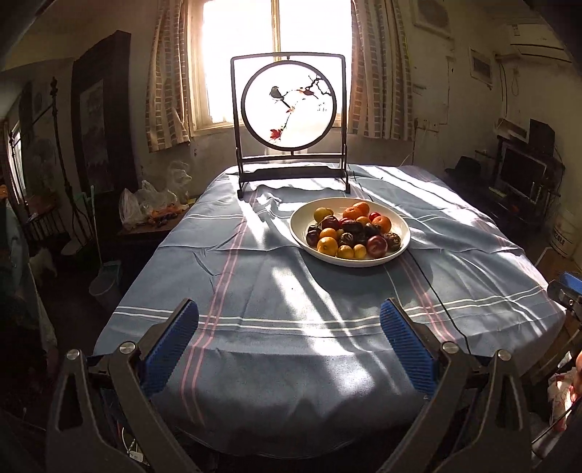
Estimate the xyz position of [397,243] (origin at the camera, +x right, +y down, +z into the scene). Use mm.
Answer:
(206, 9, 390)

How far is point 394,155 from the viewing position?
4.203 feet

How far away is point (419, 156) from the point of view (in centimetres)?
127.7

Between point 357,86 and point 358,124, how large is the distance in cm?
23.8

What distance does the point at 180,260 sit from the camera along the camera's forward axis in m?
0.409

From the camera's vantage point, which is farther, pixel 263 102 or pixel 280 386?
pixel 263 102

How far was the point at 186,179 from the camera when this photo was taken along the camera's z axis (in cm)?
121.4

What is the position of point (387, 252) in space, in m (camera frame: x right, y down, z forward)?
(0.190, 0.026, 0.399)

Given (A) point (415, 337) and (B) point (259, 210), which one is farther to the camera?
(B) point (259, 210)

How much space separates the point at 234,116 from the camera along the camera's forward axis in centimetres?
60.1

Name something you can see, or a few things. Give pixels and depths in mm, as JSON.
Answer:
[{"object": "blue striped tablecloth", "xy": [291, 291], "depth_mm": 345}, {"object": "fruit", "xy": [351, 233], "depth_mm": 420}, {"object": "framed bird screen", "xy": [289, 106], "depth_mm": 602}, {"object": "white bowl", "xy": [302, 218], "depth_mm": 499}]

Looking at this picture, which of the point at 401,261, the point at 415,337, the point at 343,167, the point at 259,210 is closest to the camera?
the point at 415,337

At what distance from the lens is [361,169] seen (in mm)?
881

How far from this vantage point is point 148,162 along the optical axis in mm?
1293

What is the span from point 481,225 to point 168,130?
59.34 inches

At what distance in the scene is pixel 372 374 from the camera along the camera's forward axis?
0.201 meters

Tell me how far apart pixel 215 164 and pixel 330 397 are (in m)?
1.463

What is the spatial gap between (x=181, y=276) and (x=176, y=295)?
4.8 centimetres
